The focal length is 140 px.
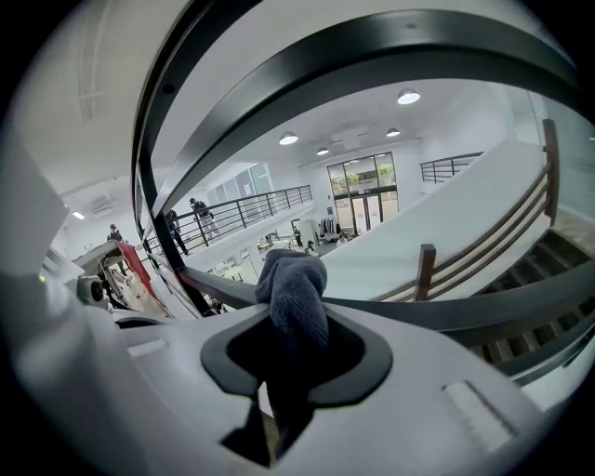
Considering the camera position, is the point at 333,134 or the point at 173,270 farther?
the point at 333,134

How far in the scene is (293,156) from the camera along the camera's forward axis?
20.289 ft

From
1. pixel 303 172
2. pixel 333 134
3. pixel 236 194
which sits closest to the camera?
pixel 333 134

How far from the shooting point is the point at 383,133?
4.707m

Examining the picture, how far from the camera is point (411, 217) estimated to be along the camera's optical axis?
4.008 ft

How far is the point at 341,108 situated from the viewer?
3.641 m

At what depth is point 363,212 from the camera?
727.6cm

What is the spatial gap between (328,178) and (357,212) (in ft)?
8.082

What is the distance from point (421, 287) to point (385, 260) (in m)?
0.562

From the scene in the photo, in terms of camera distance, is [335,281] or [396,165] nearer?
[335,281]

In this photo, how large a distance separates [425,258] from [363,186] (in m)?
6.606

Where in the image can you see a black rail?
(446,311)

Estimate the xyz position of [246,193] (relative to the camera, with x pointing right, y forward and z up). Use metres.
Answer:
(-2.455, 5.998, 1.764)

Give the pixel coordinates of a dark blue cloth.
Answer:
(297,292)

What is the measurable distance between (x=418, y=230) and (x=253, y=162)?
4.914m

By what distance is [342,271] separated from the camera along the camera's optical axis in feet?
6.020

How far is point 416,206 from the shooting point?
116.4 centimetres

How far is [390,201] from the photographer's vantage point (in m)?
6.429

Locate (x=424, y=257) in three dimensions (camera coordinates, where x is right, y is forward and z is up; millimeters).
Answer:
(1304, 1172, -260)
